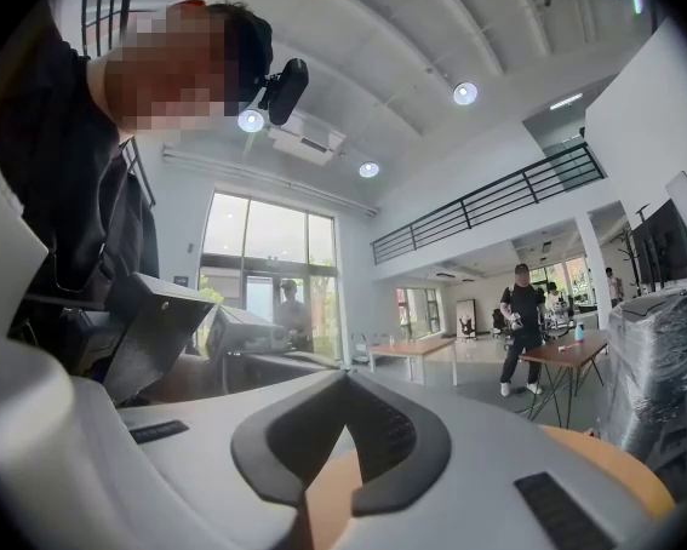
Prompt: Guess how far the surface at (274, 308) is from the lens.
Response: 459.0 cm

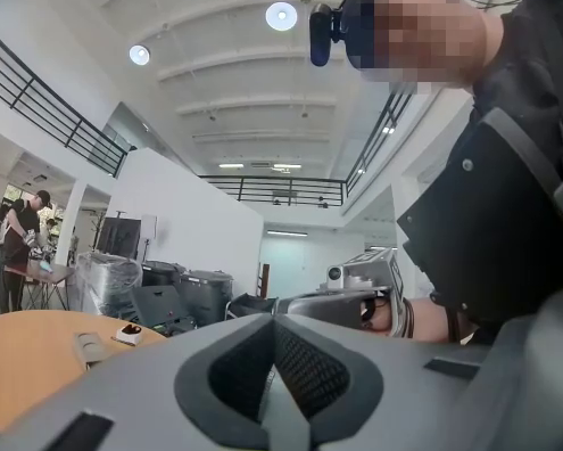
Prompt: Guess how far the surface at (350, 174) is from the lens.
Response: 457.3 cm

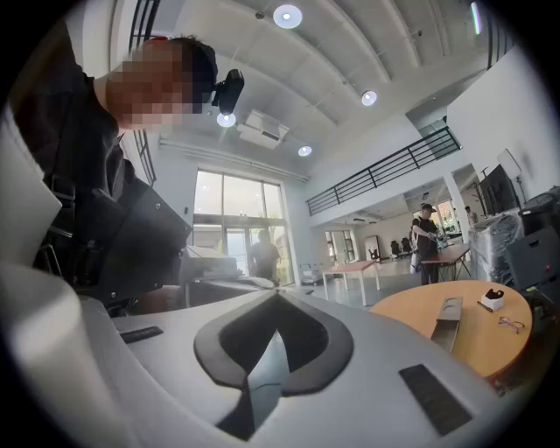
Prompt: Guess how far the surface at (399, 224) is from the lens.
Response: 643.2 cm

